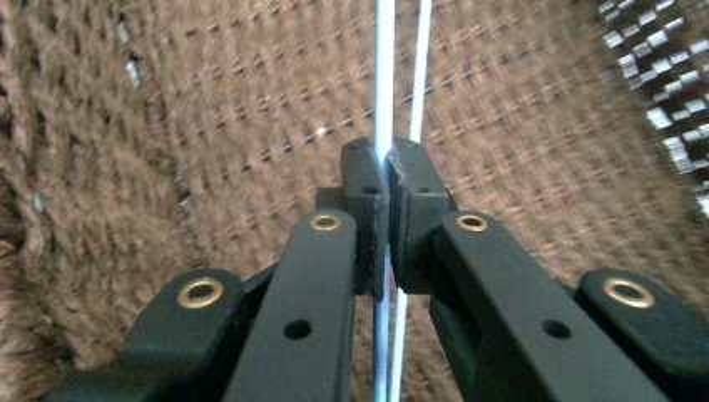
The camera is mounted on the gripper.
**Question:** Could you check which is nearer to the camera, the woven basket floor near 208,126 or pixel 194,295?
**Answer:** The nearer one is pixel 194,295.

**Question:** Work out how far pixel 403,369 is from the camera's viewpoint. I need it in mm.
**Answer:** 167 mm or so.

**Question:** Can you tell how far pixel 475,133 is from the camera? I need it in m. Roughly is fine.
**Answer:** 0.19 m from the camera.

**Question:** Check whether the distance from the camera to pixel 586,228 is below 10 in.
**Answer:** Yes.

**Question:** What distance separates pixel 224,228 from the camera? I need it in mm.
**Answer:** 173 mm, roughly.

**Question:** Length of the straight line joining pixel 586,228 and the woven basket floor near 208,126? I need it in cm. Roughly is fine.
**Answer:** Around 20 cm, point to point.

